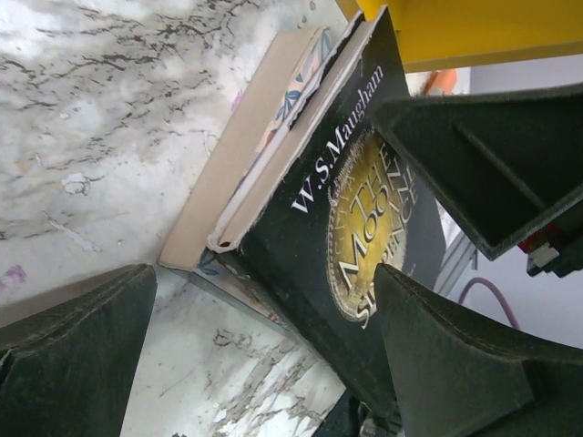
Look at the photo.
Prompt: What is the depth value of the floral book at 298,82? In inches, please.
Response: Maybe 6.8 in.

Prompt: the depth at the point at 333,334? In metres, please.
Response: Its depth is about 0.196 m.

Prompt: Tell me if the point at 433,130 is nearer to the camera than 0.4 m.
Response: yes

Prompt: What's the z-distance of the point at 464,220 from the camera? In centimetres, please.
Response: Estimated at 15.5 cm.

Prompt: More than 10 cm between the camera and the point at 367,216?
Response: yes

